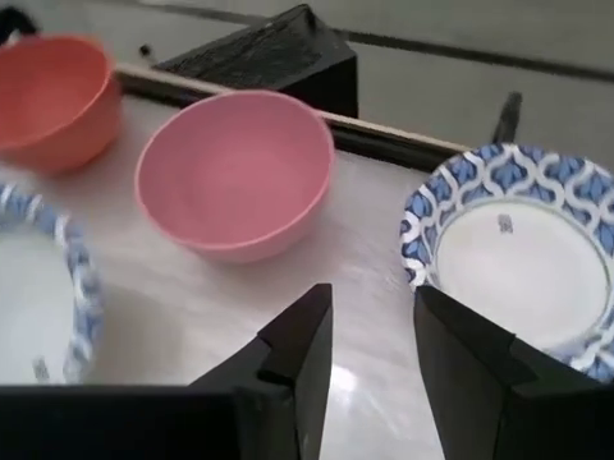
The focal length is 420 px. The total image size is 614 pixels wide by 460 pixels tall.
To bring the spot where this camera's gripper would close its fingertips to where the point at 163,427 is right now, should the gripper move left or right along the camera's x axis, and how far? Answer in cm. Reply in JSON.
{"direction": "left", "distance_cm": 3.0}

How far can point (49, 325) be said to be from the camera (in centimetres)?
31.1

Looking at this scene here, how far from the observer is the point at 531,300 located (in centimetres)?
28.9

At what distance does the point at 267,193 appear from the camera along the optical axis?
369 millimetres

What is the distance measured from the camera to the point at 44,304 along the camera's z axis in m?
0.32

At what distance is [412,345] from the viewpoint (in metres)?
0.28

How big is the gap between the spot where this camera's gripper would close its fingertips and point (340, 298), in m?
0.21

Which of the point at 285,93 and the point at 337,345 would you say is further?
the point at 285,93

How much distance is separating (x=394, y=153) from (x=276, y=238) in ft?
0.53

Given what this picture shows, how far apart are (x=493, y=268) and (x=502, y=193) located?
0.07m

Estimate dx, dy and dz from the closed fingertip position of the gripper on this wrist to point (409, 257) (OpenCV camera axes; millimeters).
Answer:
(50, -2, 165)

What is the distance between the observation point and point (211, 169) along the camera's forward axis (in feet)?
1.23

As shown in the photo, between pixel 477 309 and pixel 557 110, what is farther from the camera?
pixel 557 110

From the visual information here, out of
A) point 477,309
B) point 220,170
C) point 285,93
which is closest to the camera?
point 477,309

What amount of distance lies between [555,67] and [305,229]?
1.88 m

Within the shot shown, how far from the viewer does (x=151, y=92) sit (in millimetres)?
482

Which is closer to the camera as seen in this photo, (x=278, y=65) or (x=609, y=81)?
(x=278, y=65)

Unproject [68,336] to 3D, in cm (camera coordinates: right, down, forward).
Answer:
(-16.7, 7.5, 30.2)

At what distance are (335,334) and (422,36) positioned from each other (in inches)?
76.22

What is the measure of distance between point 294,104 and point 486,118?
146.9 cm

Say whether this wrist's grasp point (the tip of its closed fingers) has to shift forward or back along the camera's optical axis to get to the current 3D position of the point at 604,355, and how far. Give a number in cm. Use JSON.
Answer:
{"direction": "forward", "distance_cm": 12.6}

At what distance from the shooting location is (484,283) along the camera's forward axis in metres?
0.30

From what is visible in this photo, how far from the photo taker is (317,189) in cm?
32.5

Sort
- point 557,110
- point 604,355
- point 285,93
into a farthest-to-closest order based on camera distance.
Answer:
point 557,110, point 285,93, point 604,355

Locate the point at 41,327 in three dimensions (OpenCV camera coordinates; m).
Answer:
(-0.191, 0.071, 0.311)

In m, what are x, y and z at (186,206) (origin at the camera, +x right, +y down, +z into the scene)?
(-0.099, -0.019, 0.354)

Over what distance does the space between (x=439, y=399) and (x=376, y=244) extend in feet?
0.86
